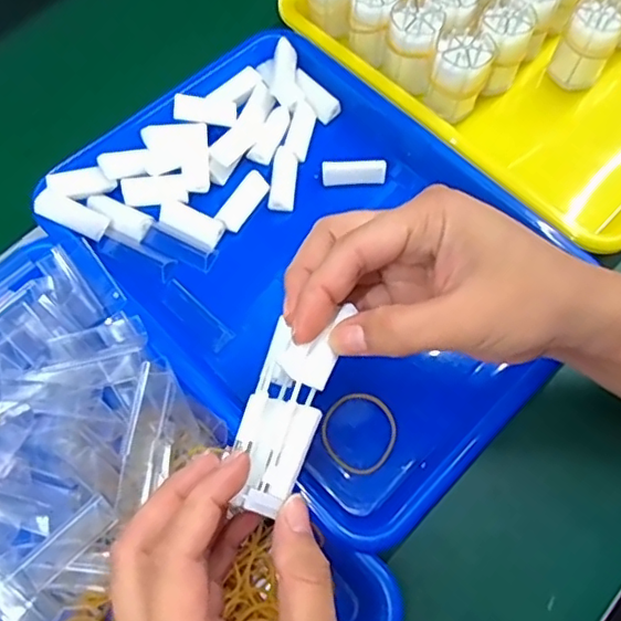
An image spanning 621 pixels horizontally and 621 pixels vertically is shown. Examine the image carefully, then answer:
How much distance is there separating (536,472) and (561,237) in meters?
0.156

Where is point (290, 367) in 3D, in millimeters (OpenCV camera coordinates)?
(-10, 28, 301)

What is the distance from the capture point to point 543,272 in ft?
0.952

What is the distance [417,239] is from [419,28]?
0.738 ft

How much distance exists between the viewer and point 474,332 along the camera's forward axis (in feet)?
0.933

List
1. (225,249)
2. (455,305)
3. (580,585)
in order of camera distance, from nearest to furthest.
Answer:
(455,305) → (580,585) → (225,249)

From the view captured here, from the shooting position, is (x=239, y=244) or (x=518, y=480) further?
(x=239, y=244)

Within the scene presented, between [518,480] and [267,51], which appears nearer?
[518,480]

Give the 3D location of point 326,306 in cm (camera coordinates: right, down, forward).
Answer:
(0.8, -0.2, 29.1)

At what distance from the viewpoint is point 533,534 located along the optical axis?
38.2 cm

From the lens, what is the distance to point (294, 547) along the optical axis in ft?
0.876

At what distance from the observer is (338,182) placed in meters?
0.457

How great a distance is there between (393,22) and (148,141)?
0.645ft

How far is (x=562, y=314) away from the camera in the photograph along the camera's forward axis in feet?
0.953

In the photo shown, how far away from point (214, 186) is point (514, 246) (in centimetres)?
24.3

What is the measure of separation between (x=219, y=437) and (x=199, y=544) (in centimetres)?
13.5

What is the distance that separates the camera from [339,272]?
290mm

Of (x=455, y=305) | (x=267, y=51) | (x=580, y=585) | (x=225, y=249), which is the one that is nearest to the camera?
(x=455, y=305)

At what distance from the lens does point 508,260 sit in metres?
0.285

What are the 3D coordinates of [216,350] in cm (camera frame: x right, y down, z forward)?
(-6.2, 2.6, 40.4)

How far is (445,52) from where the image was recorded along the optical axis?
428mm

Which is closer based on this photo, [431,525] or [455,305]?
[455,305]

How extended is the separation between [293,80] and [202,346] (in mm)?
225
